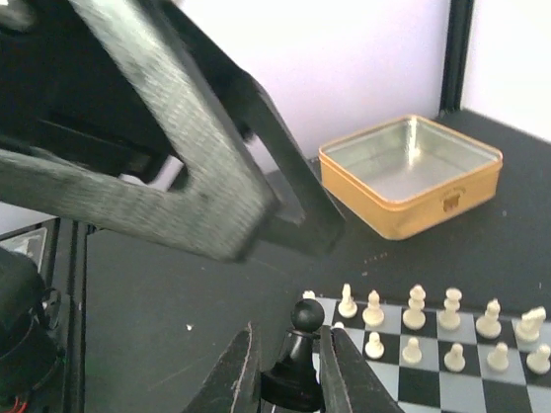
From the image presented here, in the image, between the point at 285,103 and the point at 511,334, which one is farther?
the point at 285,103

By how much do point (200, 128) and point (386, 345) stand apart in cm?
31.8

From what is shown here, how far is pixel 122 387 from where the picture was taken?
14.07 inches

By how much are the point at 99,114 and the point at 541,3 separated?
0.706 meters

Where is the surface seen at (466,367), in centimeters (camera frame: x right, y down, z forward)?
(15.6, 13.1, 30.8)

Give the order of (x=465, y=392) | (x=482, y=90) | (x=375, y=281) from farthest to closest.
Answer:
(x=482, y=90), (x=375, y=281), (x=465, y=392)

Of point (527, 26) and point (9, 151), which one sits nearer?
point (9, 151)

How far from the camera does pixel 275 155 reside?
0.145m

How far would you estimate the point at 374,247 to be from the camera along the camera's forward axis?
465 millimetres

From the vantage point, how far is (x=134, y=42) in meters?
0.073

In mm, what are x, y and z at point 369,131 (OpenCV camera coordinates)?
(148, -117, 608)

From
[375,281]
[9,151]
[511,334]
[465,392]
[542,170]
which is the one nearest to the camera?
[9,151]

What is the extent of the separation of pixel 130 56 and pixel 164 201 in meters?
0.028

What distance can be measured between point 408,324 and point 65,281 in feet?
1.371

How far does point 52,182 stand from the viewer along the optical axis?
0.253 ft

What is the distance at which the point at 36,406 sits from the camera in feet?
1.126

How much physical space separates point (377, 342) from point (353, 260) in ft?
0.446

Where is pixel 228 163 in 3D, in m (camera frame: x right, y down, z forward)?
(-0.009, -0.008, 0.071)

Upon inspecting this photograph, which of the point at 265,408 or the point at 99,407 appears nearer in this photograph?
the point at 265,408

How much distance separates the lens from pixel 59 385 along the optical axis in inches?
14.01

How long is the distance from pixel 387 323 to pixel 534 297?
0.152m

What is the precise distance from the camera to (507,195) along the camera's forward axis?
1.671 ft

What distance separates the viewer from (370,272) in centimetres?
43.2
